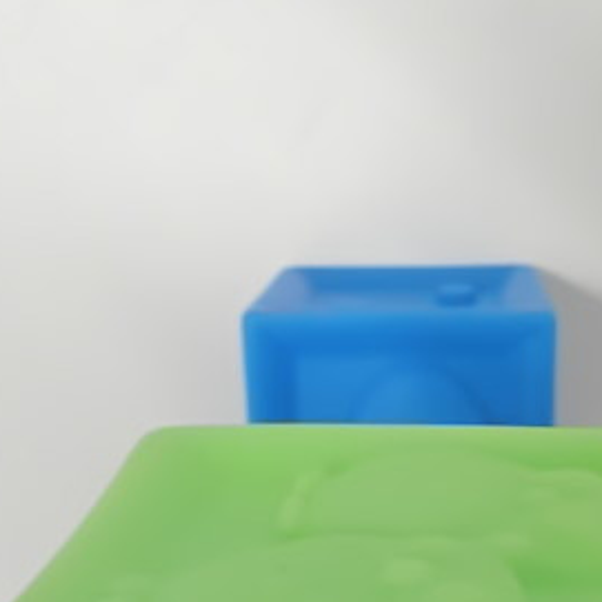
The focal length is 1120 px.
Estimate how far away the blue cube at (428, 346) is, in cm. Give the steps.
Physical span ≈ 5.3 cm
Edges: (245, 346), (554, 346)
Apparent span = 554 - 245 = 309 px
Depth = focal length × physical span / apparent span = 1120 × 5.3 / 309 = 19.2 cm
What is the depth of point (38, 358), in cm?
24.5
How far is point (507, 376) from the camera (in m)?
0.19
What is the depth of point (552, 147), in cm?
23.3
